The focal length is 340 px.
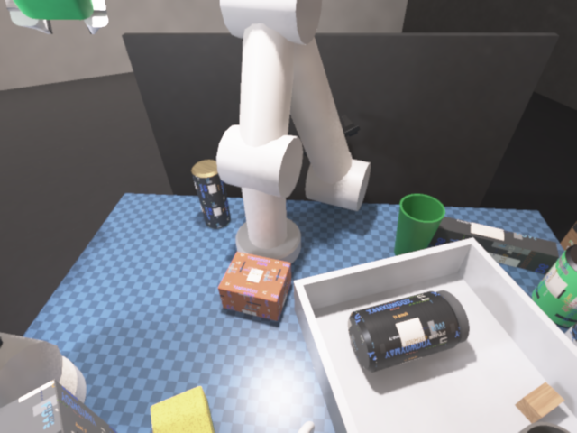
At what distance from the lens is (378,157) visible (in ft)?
2.959

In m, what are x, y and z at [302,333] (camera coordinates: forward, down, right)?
(0.510, 0.175, 0.021)

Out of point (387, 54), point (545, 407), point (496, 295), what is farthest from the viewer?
point (387, 54)

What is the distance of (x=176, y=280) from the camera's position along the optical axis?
58.9cm

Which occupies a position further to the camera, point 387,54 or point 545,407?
point 387,54

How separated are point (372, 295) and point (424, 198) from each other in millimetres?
185

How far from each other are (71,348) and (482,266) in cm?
63.1

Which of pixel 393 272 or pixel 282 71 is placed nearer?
pixel 282 71

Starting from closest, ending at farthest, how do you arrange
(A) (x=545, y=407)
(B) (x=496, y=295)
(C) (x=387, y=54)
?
(A) (x=545, y=407) < (B) (x=496, y=295) < (C) (x=387, y=54)

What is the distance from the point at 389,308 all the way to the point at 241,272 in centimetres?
22.6

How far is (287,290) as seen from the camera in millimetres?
555

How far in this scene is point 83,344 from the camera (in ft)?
1.664

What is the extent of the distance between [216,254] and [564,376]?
536mm

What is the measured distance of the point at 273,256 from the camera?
0.579m

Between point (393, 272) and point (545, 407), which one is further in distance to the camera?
point (393, 272)

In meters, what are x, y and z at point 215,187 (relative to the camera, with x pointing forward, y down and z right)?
(0.612, -0.053, -0.131)

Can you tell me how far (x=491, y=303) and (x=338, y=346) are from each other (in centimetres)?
24.7

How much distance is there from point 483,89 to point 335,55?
0.341 meters

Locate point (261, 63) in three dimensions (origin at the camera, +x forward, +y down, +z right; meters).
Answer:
(0.423, -0.190, -0.033)

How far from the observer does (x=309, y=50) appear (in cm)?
44.5

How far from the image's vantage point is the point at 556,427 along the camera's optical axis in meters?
0.328

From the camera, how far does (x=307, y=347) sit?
48.7 centimetres

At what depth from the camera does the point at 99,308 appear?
1.809 feet
